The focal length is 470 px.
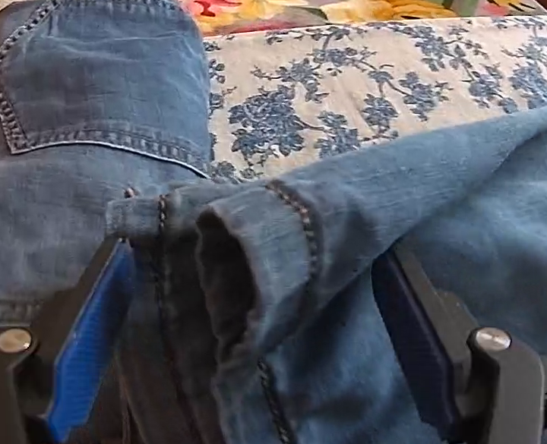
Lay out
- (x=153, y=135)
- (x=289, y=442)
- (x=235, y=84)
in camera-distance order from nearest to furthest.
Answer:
1. (x=289, y=442)
2. (x=153, y=135)
3. (x=235, y=84)

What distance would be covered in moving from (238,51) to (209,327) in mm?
276

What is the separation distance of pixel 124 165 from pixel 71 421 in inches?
5.43

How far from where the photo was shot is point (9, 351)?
2.89 inches

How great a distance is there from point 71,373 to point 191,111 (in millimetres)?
181

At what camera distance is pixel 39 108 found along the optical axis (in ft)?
0.677

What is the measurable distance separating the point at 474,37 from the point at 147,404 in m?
0.399

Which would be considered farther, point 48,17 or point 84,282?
point 48,17

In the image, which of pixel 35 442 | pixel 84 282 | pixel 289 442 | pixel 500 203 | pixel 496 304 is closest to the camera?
pixel 35 442

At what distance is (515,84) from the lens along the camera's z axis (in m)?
0.337

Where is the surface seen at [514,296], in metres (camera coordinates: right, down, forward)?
(0.089, 0.032, 0.158)

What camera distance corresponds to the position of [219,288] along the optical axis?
0.381 ft

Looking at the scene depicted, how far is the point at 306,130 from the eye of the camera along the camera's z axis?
29.8 centimetres

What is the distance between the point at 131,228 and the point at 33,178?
8.9 cm

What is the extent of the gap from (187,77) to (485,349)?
0.218 metres

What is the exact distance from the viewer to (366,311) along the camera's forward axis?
13.8cm

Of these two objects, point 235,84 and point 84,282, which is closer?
point 84,282

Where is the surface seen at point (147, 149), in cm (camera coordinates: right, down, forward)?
(-5.7, -3.1, 20.4)

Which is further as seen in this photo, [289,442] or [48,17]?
[48,17]

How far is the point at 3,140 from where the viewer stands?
19.9cm

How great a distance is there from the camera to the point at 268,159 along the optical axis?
0.925ft

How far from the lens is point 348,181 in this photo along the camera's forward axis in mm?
120

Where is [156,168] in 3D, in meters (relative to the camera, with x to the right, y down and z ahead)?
(-0.052, -0.023, 0.203)
